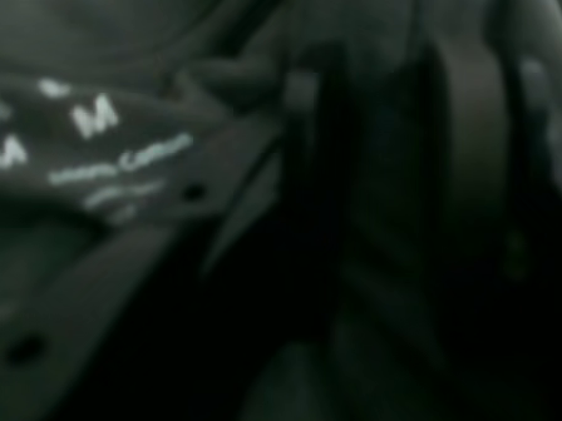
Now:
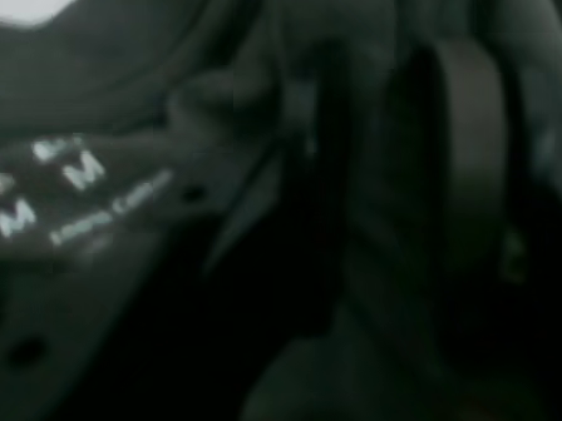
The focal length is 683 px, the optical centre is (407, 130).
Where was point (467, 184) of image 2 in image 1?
moved
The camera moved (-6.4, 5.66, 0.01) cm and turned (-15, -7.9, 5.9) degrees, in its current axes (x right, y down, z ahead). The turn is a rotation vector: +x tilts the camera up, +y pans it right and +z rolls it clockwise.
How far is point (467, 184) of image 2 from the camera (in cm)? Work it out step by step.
Same point in image 1: it moved, so can't triangulate
Depth by eye: about 9.0 cm
